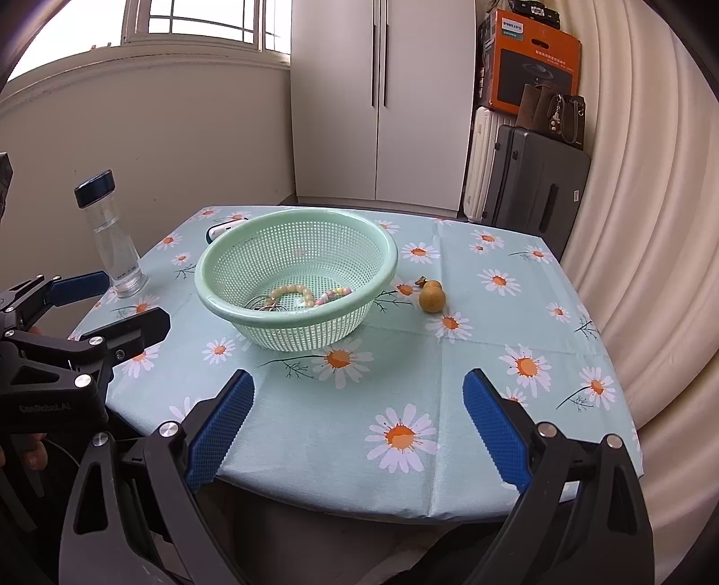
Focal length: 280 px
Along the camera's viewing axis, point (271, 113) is 114.9 cm out.
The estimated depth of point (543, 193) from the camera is 84.8 cm.
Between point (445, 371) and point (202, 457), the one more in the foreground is point (202, 457).
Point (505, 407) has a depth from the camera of 8.0 cm.
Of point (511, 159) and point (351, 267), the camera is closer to point (351, 267).
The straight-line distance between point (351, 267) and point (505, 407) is 28.5 cm.
